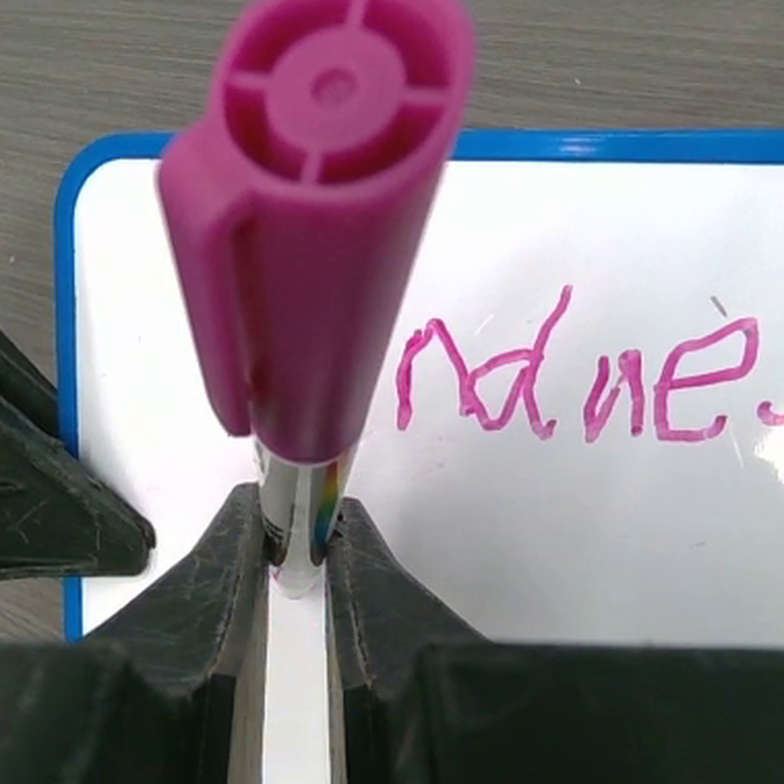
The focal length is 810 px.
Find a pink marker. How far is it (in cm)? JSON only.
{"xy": [298, 185], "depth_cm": 4.4}
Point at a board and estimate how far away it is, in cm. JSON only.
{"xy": [675, 387], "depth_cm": 14.9}
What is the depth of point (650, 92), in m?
0.319
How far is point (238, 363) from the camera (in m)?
0.060
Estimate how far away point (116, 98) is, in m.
0.416
